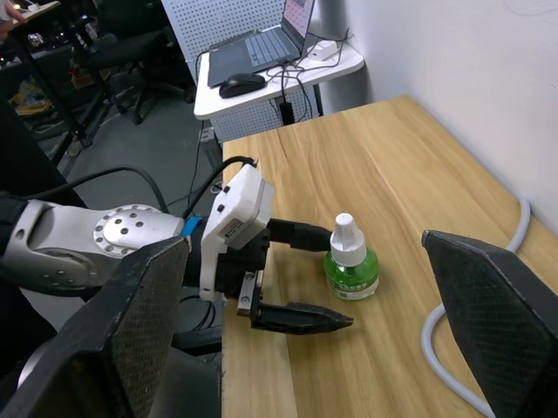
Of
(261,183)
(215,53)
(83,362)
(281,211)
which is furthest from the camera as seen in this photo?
(215,53)

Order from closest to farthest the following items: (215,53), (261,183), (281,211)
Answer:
(261,183) < (281,211) < (215,53)

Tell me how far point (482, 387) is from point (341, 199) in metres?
0.349

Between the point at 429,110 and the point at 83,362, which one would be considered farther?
the point at 429,110

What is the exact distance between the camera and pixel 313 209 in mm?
418

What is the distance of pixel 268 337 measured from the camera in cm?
29.8

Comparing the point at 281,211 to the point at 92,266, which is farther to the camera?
the point at 281,211

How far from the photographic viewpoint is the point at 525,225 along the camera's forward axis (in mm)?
319

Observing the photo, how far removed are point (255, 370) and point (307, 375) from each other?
0.043 meters

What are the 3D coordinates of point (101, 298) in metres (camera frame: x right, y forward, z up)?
(-0.035, 0.067, -0.018)

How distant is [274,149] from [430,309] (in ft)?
1.103

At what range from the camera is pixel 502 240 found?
1.062ft

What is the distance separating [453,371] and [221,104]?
2.329 feet

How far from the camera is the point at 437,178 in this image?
40.4 centimetres

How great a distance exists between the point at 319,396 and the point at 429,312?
0.113 meters

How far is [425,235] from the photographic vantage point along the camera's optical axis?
0.105m

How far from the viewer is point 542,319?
61 millimetres

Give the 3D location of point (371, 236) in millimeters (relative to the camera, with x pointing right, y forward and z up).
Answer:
(99, 364, -28)

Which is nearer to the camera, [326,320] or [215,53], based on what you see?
[326,320]

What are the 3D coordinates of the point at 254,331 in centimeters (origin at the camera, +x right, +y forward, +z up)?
(-2.3, 30.6, -10.9)

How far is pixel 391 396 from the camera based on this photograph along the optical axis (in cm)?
24.3

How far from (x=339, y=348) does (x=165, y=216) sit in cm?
18.1

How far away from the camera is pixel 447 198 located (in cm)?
37.8
